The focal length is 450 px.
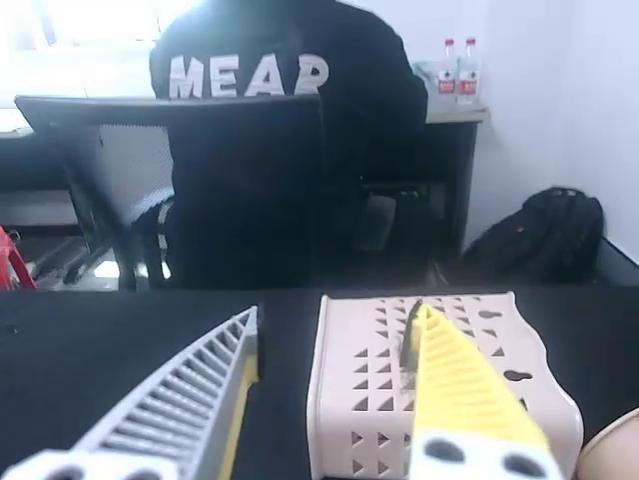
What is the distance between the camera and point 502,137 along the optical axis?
1272 millimetres

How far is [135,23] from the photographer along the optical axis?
175.7 cm

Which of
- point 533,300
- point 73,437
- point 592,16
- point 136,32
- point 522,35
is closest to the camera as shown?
point 73,437

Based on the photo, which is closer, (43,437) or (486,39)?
(43,437)

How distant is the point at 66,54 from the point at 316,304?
5.754ft

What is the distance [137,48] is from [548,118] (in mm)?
1447

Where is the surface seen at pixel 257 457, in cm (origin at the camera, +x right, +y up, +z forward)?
(-3.9, -16.9, 34.5)

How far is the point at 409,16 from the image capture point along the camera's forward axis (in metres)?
1.301

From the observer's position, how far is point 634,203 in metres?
0.813

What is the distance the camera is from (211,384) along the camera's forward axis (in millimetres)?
87

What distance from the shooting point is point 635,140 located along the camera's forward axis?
0.813 meters

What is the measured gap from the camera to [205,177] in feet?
2.232

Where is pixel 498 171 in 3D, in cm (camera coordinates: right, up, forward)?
(54.3, 17.8, 129.8)

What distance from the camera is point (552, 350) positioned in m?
0.429

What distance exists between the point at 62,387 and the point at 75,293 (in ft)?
0.566

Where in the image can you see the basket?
(359, 391)

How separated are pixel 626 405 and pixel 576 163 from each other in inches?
30.92
